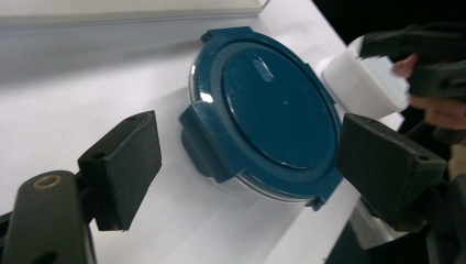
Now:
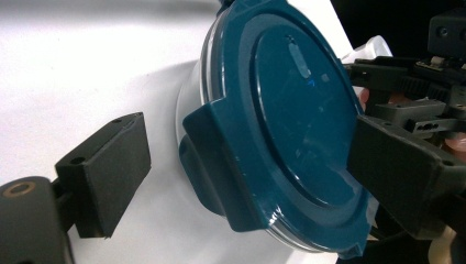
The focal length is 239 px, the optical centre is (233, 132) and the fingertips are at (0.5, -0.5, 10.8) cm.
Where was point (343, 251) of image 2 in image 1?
[309, 199]
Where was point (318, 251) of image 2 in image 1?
[289, 200]
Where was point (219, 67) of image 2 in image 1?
[197, 83]
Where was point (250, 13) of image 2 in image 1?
[219, 45]
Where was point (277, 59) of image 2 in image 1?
[242, 72]
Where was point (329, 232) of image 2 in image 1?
[297, 186]
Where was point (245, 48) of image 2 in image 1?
[217, 69]
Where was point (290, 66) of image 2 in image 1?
[254, 75]
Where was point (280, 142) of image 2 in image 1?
[247, 125]
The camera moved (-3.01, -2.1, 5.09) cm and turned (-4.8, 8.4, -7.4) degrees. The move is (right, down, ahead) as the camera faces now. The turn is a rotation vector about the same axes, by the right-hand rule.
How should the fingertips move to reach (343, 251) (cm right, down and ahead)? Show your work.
Match in image 1: (309, 199)
Lens distortion: small
Without the rotation = (309, 199) rotated by (4.8, -8.4, 7.4) degrees = (263, 183)
Shift in x = 263 − 343 = -80 px
Pixels from centre = 263 − 233 = 30 px
Depth = (focal length × move right − pixels from centre × move ahead) / shift = (239 × (-3.01) − 30 × 5.09) / (-80) = (-719.39 − 152.7) / (-80) = -872.09 / (-80) = 10.9 cm
Right of the camera = (x − centre x) × depth / focal length = (343 − 233) × 10.9 / 239 = 5.0 cm
Down from the camera = (y − centre y) × depth / focal length = (251 − 132) × 10.9 / 239 = 5.4 cm
From the fingertips = (right, down, depth) − fingertips = (5.0, 5.4, 10.9) − (0.5, -0.5, 10.8) = (4.5, 5.9, 0.1) cm
Between the fingers? no
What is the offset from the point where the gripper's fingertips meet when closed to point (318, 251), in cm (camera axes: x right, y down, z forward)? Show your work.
Match in image 1: (289, 200)
Lens distortion: small
Without the rotation = (289, 200) rotated by (4.8, -8.4, 7.4) degrees = (245, 182)
Shift in x = 245 − 318 = -73 px
Pixels from centre = 245 − 233 = 12 px
Depth = (focal length × move right − pixels from centre × move ahead) / shift = (239 × (-3.01) − 12 × 5.09) / (-73) = (-719.39 − 61.08) / (-73) = -780.47 / (-73) = 10.7 cm
Right of the camera = (x − centre x) × depth / focal length = (318 − 233) × 10.7 / 239 = 3.8 cm
Down from the camera = (y − centre y) × depth / focal length = (251 − 132) × 10.7 / 239 = 5.3 cm
From the fingertips = (right, down, depth) − fingertips = (3.8, 5.3, 10.7) − (0.5, -0.5, 10.8) = (3.3, 5.8, -0.1) cm
Between the fingers? no
